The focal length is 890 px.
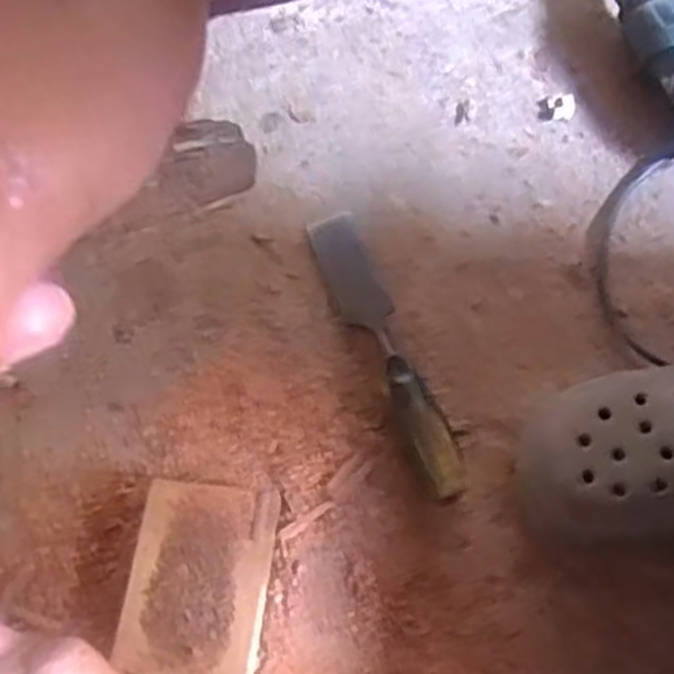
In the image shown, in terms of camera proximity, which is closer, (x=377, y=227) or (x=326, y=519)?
(x=326, y=519)

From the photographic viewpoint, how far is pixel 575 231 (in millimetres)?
686

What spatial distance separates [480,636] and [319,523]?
125 mm

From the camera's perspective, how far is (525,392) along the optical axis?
2.046 ft

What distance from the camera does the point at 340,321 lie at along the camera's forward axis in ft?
2.14

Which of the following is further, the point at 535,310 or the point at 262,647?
the point at 535,310

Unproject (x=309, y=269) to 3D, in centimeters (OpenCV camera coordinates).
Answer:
(-2.0, -5.0, 66.6)

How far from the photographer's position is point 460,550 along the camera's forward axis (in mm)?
577

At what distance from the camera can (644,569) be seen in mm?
564

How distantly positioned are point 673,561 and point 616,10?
1.592ft

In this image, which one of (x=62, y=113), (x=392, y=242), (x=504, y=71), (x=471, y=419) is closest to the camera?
(x=62, y=113)

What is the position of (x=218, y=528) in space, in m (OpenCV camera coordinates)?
(-0.072, 0.119, 0.557)

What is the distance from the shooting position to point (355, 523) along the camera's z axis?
0.58 m

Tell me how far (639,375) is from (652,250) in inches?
5.66

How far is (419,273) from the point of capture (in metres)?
0.67

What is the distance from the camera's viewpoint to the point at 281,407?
2.036ft

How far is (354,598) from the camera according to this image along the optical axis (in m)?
0.57

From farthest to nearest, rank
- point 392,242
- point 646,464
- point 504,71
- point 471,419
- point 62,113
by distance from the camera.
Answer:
1. point 504,71
2. point 392,242
3. point 471,419
4. point 646,464
5. point 62,113

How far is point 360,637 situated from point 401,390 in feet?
0.53

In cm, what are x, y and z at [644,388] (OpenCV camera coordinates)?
(20.1, 3.3, 57.2)

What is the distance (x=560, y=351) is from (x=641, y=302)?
0.260ft

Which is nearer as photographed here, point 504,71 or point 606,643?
point 606,643

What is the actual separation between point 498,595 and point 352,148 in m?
0.36
